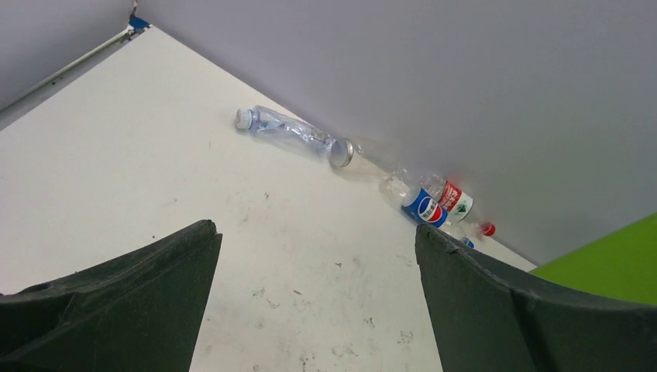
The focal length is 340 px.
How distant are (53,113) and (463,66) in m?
0.606

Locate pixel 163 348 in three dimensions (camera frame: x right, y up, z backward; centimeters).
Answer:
(-4.9, -4.8, -10.0)

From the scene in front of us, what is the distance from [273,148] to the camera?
590 mm

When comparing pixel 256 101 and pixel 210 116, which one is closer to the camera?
pixel 210 116

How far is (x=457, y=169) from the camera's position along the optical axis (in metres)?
0.720

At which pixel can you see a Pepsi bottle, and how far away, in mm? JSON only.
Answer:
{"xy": [424, 208], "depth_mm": 663}

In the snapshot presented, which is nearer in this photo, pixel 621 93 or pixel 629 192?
pixel 621 93

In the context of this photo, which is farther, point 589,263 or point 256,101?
point 256,101

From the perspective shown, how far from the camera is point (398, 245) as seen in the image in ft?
2.061

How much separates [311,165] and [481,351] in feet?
1.787

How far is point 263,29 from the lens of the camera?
1.899 ft

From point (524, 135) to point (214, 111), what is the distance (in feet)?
1.885

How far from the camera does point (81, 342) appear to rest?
67 mm

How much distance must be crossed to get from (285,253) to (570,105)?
55.7cm

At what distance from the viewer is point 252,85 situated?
65.7 centimetres

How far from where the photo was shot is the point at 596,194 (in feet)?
2.318

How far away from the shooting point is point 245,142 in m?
0.561

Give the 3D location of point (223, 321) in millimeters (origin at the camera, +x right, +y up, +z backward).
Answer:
(-119, -151, -385)
